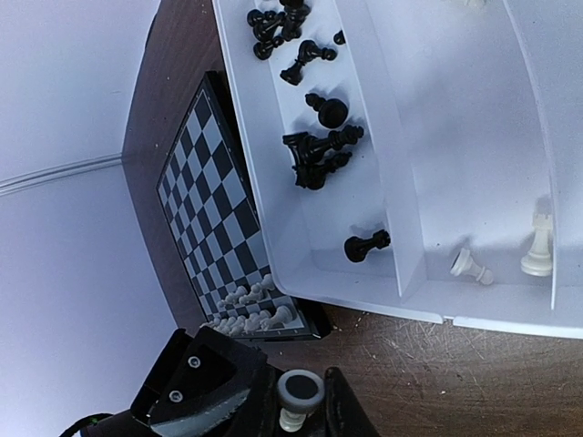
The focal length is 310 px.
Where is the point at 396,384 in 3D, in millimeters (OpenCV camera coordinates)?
(82, 137, 218)

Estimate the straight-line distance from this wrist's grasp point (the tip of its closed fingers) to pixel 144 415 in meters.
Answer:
0.11

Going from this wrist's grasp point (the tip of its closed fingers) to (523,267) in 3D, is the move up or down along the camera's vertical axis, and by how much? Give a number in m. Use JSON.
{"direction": "up", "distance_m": 0.031}

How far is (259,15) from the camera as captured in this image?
0.691 feet

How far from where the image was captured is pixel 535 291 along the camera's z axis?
0.12m

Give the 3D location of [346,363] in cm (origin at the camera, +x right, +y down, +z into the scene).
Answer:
(4.6, 13.5, 25.9)

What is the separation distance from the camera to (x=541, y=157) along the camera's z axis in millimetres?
111

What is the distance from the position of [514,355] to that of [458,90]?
0.15 m

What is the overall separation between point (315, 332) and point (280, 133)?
0.558ft

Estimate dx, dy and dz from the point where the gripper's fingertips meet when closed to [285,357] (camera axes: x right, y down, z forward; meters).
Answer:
(-0.015, 0.111, 0.246)

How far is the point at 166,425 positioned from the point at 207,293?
32.8cm

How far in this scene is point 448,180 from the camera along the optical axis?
0.15 m

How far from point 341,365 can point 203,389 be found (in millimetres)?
166

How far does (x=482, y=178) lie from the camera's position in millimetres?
137

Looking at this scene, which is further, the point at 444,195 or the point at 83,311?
the point at 83,311

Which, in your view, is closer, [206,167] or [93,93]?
[206,167]

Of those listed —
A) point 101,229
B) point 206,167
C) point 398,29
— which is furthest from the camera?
point 101,229

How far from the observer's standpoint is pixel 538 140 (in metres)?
0.11

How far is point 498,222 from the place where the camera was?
135mm

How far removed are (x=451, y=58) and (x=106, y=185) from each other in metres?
0.92

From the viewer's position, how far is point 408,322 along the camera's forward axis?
0.651 feet

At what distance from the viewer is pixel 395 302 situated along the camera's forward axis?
0.517ft

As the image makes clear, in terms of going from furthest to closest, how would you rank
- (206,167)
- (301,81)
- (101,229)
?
1. (101,229)
2. (206,167)
3. (301,81)

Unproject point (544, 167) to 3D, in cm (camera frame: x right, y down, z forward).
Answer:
(11.5, -2.3, 11.1)

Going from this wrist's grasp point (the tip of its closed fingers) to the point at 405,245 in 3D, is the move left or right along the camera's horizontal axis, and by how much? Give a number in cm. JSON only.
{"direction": "right", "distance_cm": 5.8}

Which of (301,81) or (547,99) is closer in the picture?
(547,99)

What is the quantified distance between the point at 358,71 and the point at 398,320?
0.541 ft
